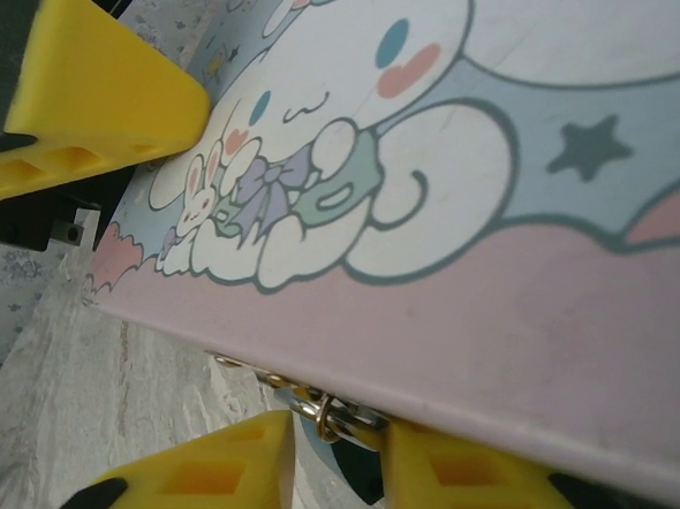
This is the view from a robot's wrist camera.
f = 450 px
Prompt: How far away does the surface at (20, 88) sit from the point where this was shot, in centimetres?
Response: about 8.6cm

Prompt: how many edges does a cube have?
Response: a cube has twelve edges.

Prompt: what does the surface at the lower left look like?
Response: it's a pale, grey-white surface with a streaky, marble-like pattern.

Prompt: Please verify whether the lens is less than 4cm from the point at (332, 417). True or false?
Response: false

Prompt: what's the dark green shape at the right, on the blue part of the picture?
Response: it's a printed five-pointed star.

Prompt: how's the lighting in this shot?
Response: fairly dim and muted

